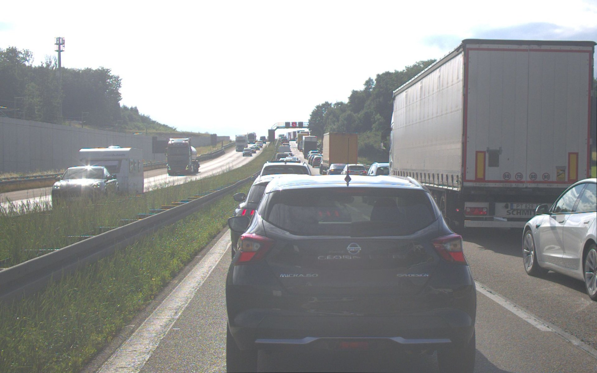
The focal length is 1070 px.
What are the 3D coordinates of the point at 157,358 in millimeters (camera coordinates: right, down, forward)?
(-1125, 1406, 8595)

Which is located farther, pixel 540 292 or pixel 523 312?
pixel 540 292

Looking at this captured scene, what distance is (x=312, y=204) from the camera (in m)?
7.23

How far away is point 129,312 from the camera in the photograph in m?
11.0

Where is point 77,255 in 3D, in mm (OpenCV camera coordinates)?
(-2144, 709, 10415)

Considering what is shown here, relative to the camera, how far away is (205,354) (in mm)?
8751

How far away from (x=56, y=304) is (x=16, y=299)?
152 centimetres

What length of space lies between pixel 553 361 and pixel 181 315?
407cm

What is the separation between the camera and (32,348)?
7531 mm

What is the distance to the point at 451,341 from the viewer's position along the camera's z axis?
708 cm

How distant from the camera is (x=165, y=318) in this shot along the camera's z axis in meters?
10.8

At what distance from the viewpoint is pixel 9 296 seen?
8168 mm

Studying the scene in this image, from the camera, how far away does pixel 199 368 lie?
8.08 meters

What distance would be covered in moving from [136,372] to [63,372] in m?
0.61

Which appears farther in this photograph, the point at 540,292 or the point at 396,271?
the point at 540,292

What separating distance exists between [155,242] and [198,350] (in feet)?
23.0

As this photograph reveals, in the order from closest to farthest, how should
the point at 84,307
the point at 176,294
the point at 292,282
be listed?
the point at 292,282 < the point at 84,307 < the point at 176,294

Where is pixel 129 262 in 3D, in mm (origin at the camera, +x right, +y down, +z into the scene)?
(-1839, 872, 11707)

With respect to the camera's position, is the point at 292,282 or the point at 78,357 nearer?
the point at 292,282

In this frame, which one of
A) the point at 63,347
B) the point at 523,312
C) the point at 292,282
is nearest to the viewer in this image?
the point at 292,282

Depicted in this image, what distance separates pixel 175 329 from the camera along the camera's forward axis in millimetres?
10018

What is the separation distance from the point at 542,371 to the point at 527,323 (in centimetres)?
250

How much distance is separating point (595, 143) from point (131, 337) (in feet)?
43.7
